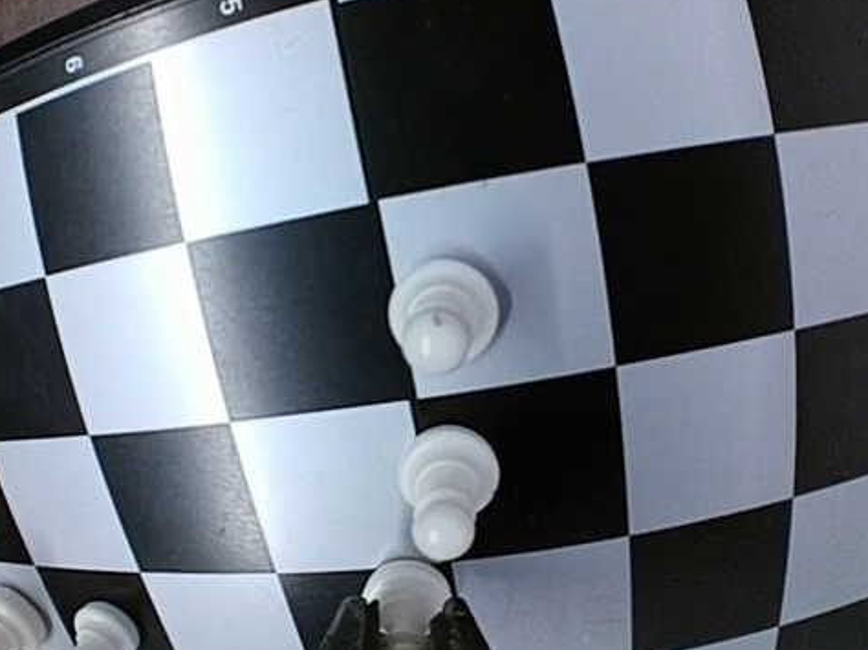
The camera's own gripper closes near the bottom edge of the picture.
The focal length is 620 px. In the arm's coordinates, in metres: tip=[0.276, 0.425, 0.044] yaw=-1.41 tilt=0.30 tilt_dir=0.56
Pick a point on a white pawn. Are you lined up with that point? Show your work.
White pawn: pixel (449, 469)
Going straight down, the gripper lands at: (405, 622)
Gap right in the image ≈ 0.006 m
Gap up in the image ≈ 0.027 m
Image right, in the arm's axes = (cos(yaw), sin(yaw)) = (cos(-1.41), sin(-1.41)) = (0.160, -0.987)
Image up, in the arm's axes = (-sin(yaw), cos(yaw)) = (0.987, 0.160)
Move = gap right × image right + gap up × image up = 0.006 × (0.160, -0.987) + 0.027 × (0.987, 0.160) = (0.028, -0.002) m
Goal = tip + move = (0.276, 0.425) + (0.028, -0.002) = (0.304, 0.423) m
Length of the move = √(0.028² + (-0.002)²) = 0.028 m
Lined up (within 0.02 m)? 0.028 ≥ 0.02, so no
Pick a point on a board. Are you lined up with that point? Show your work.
Board: pixel (669, 97)
Going straight down, the gripper lands at: (405, 622)
Gap right in the image ≈ 0.040 m
Gap up in the image ≈ 0.083 m
Image right, in the arm's axes = (cos(yaw), sin(yaw)) = (cos(-1.41), sin(-1.41)) = (0.160, -0.987)
Image up, in the arm's axes = (-sin(yaw), cos(yaw)) = (0.987, 0.160)
Move = gap right × image right + gap up × image up = 0.040 × (0.160, -0.987) + 0.083 × (0.987, 0.160) = (0.088, -0.026) m
Goal = tip + move = (0.276, 0.425) + (0.088, -0.026) = (0.364, 0.399) m
Length of the move = √(0.088² + (-0.026)²) = 0.092 m
Lined up (within 0.02 m)? 0.092 ≥ 0.02, so no
